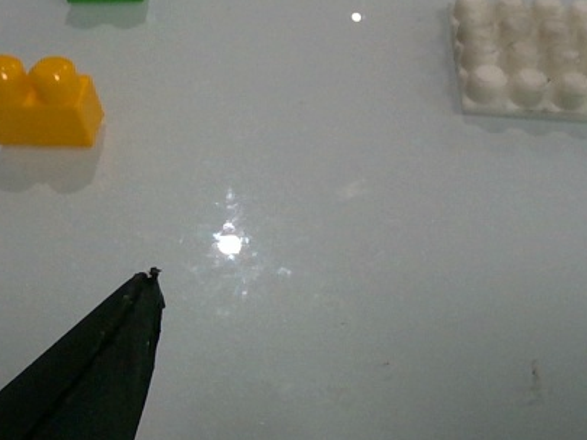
<question>Does the TCP fall short of the yellow block @ (48, 104) after 50 cm along its heading?
A: Yes
B: No</question>
<answer>B</answer>
<question>Tell me the sideways distance I'd have to cover to line up with the yellow block @ (48, 104).
A: 17.8 cm right
B: 17.8 cm left</question>
<answer>B</answer>
